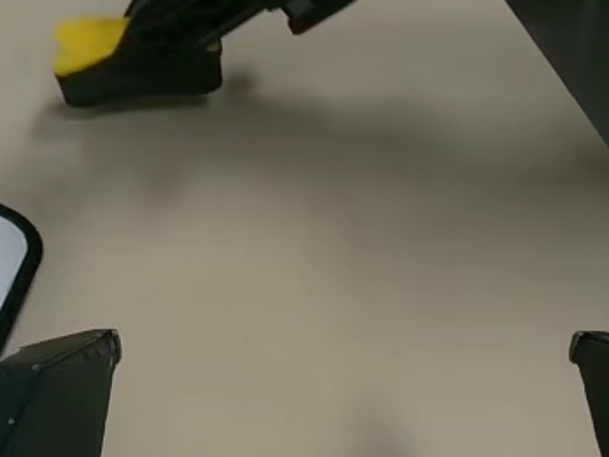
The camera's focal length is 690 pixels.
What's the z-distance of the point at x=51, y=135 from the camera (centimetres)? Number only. 28.9
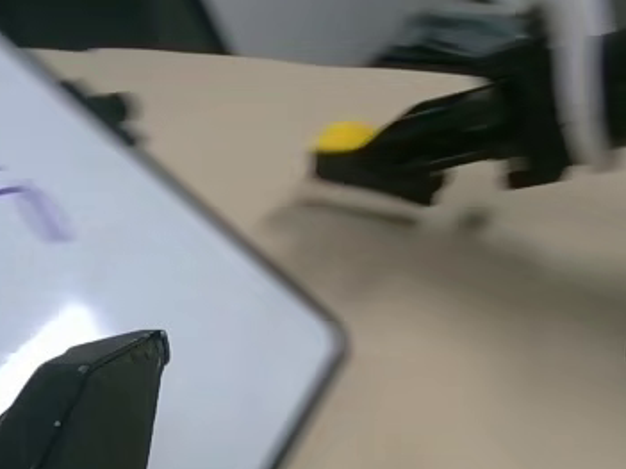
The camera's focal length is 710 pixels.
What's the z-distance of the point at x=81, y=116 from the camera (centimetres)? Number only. 25.5
